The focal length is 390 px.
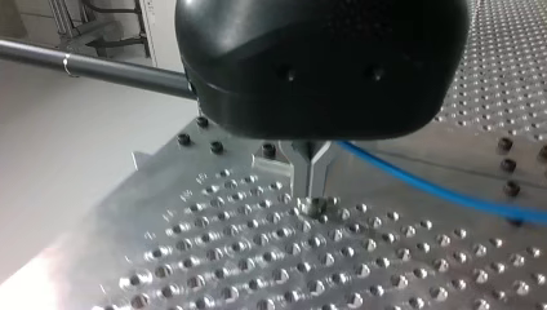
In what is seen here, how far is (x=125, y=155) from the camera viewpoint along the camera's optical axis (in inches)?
58.91

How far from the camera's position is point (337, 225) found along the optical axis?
0.24 metres

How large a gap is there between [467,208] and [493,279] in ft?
0.18

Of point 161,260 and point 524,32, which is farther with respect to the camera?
point 524,32

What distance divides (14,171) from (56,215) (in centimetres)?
32.8

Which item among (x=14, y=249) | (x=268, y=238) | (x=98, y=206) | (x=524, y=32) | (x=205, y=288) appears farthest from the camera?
(x=14, y=249)

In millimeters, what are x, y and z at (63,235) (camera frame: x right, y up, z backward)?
(-127, -43, -236)

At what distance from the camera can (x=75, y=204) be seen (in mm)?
1293

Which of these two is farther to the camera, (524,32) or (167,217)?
(524,32)

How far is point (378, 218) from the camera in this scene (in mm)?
248

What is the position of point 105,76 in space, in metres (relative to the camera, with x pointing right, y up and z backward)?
(-0.221, 0.112, -0.508)

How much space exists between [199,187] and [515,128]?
0.890 ft

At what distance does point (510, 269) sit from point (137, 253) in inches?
8.22

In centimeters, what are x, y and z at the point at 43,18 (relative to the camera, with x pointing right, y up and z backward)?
(-140.7, 87.2, -236.7)

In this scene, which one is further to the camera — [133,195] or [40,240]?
[40,240]

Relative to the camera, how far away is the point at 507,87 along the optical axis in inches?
15.86

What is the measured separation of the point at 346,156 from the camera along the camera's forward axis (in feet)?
0.99

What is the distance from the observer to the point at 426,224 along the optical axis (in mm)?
247

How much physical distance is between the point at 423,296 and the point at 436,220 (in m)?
0.06

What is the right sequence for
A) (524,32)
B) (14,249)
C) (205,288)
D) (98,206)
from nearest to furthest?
(205,288) → (98,206) → (524,32) → (14,249)

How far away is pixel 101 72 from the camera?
0.51m

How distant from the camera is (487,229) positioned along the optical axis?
24.2 centimetres

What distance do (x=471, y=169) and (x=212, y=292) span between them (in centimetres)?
20.7
